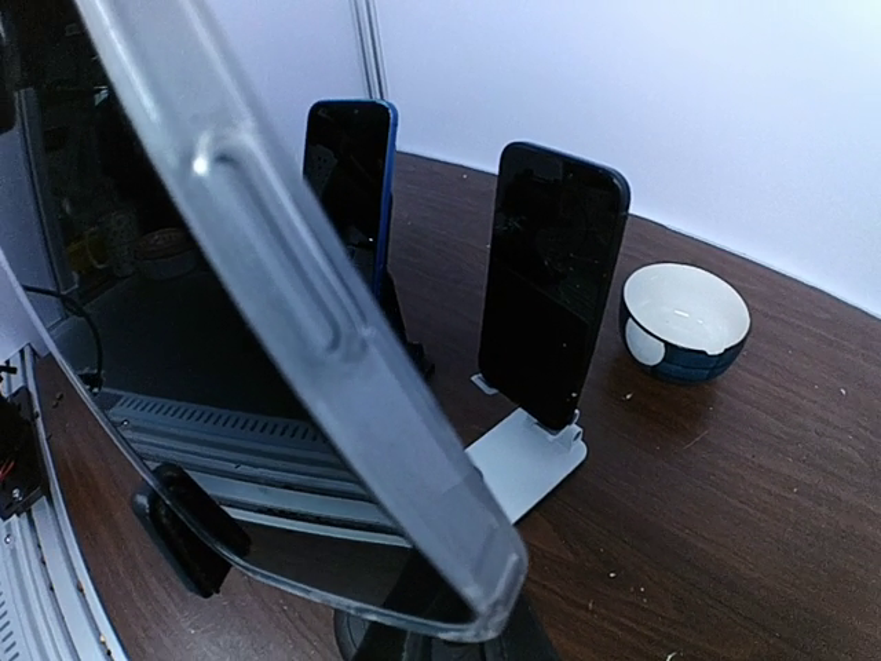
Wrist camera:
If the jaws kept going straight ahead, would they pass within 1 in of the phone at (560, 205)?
no
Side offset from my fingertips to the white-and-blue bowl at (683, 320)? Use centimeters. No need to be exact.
right by 21 cm
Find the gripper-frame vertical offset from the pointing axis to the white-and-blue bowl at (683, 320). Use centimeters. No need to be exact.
down by 6 cm
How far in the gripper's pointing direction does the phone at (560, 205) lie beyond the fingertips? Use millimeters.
144 mm
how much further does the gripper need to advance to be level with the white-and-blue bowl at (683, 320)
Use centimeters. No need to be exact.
30 cm
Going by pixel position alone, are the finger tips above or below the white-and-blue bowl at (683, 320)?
below
